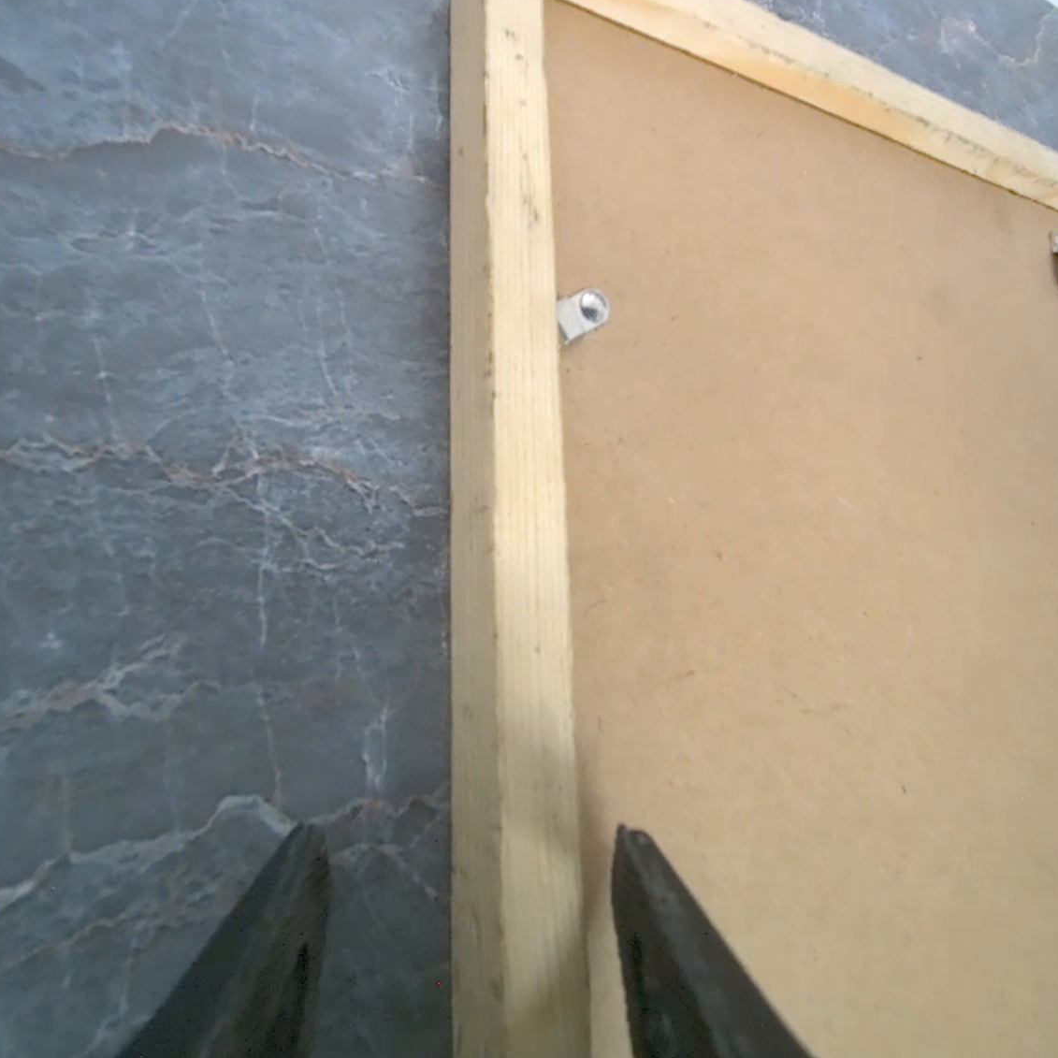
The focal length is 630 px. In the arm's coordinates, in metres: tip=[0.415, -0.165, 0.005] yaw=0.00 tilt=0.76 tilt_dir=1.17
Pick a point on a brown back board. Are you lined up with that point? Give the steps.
Brown back board: at (960, 713)
Spot straight below the gripper: (425, 838)
Gap right in the image ≈ 0.129 m
Gap up in the image ≈ 0.015 m
Image right, in the arm's axes = (cos(yaw), sin(yaw)) = (cos(0.00), sin(0.00)) = (1.000, 0.000)
Image up, in the arm's axes = (-sin(yaw), cos(yaw)) = (0.000, 1.000)
Move = gap right × image right + gap up × image up = 0.129 × (1.000, 0.000) + 0.015 × (0.000, 1.000) = (0.129, 0.015) m
Target = tip + move = (0.415, -0.165) + (0.129, 0.015) = (0.544, -0.150) m
Distance to move = √(0.129² + 0.015²) = 0.130 m
Lined up (within 0.02 m)? 0.130 ≥ 0.02, so no
